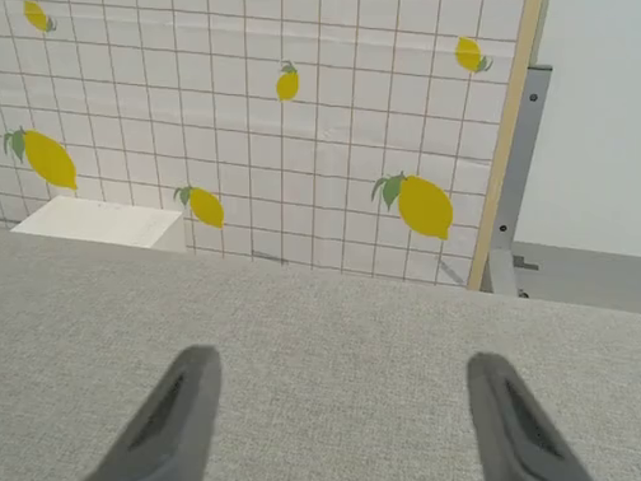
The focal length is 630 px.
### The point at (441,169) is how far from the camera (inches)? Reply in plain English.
The point at (441,169) sits 35.4 inches from the camera.

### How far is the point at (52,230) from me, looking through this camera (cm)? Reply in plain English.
From where the picture was taken, the point at (52,230) is about 94.8 centimeters away.

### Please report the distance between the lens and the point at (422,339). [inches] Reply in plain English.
The point at (422,339) is at a depth of 14.8 inches.

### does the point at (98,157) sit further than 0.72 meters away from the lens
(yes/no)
yes

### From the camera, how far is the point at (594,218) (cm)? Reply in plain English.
From the lens, the point at (594,218) is about 107.7 centimeters away.

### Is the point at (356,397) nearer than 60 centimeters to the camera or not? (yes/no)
yes

